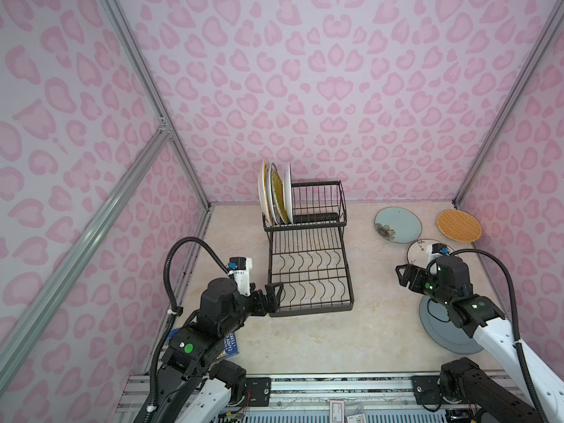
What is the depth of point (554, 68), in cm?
75.7
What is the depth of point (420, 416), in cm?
71.4
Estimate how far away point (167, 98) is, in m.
0.888
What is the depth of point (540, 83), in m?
0.805
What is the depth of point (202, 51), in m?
0.798
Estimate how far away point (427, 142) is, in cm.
103.5
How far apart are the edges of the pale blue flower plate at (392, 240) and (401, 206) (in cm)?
19.0
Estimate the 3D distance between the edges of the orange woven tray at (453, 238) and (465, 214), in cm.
14.5
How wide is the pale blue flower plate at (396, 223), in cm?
20.1
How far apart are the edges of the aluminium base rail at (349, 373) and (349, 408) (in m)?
0.085
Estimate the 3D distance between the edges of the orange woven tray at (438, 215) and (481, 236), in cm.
18.4
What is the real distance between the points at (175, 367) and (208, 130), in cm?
81.4
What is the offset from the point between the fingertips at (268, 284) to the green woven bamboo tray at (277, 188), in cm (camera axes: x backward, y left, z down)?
-6.0, -1.7, -27.1
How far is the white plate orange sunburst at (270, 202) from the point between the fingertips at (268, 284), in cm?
23.1
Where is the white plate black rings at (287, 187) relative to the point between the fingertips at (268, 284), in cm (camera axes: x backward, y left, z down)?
-6.5, -4.5, -27.5
